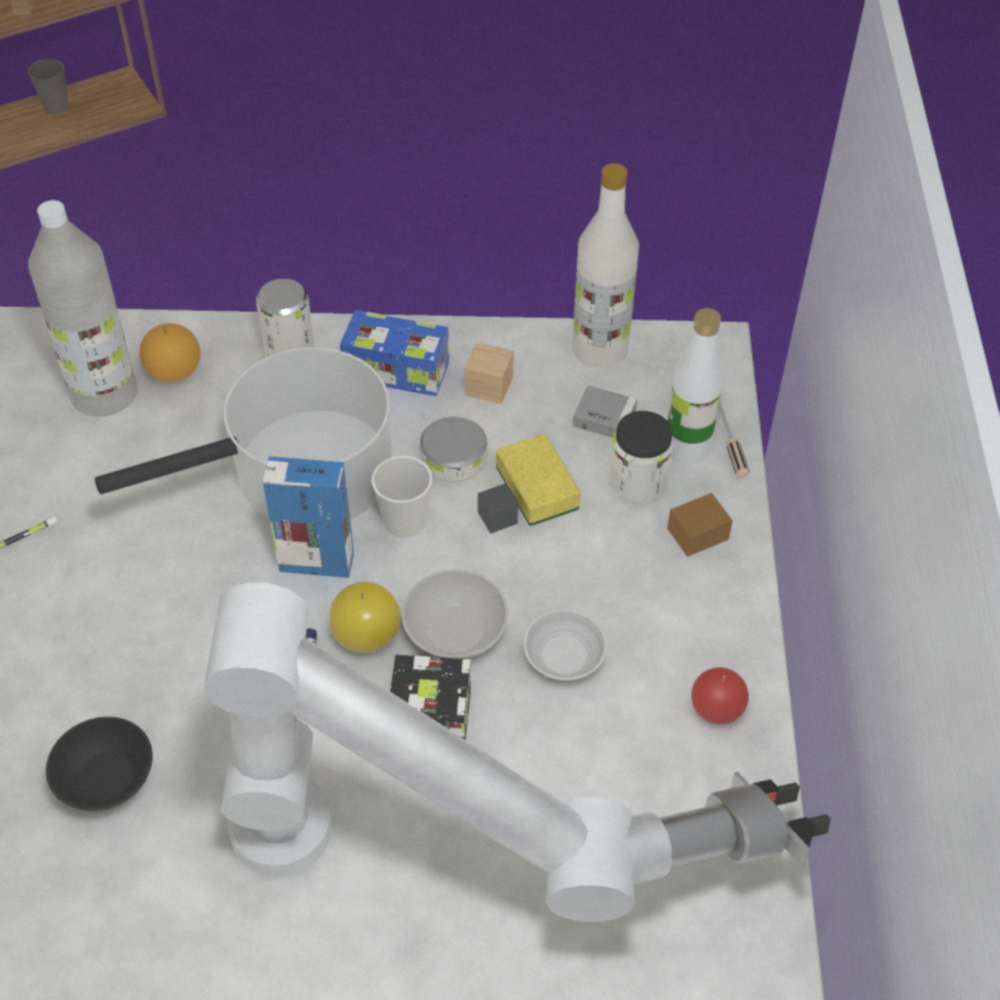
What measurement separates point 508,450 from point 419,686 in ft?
1.242

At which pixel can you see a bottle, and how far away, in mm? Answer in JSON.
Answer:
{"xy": [697, 392], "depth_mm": 1817}

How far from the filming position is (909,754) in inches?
56.82

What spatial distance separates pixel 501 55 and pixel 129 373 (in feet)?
6.537

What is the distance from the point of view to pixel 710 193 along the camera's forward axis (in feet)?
10.966

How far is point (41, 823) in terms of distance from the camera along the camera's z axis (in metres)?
1.605

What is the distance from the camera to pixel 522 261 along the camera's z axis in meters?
3.201

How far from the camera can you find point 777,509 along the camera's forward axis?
2.202m

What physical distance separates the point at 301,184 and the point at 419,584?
181.9 cm

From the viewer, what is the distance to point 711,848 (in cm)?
144.3

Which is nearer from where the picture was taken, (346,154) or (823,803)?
(823,803)

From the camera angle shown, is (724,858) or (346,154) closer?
(724,858)

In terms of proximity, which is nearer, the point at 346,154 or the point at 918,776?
the point at 918,776

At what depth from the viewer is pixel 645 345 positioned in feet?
6.740

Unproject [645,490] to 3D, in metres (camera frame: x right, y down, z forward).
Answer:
(0.179, -0.012, 1.859)

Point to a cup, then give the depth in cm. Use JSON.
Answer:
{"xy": [403, 487], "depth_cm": 185.2}

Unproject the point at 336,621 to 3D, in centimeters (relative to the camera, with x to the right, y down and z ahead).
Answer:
(-18.4, 13.7, 169.9)

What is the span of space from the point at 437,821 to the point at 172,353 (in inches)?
28.63

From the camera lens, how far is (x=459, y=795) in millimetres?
1349
